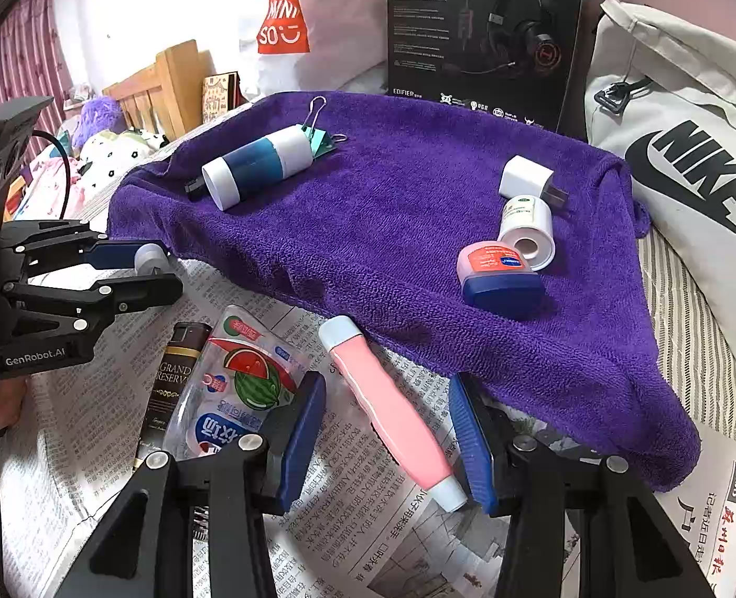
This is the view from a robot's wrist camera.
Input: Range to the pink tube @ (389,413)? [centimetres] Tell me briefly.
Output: Depth: 10.6 centimetres.
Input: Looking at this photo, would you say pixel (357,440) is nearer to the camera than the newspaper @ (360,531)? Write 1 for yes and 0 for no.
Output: 0
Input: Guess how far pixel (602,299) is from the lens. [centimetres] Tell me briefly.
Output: Estimated at 11.4 centimetres.
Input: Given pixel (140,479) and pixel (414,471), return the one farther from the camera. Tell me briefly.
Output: Pixel (414,471) lies farther out.
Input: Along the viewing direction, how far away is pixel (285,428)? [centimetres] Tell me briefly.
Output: Estimated at 8.2 centimetres.
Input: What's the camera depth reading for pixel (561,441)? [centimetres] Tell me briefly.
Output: 10.0 centimetres, roughly.
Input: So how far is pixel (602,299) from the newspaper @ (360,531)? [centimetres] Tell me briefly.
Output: Around 13.4 centimetres, point to point.
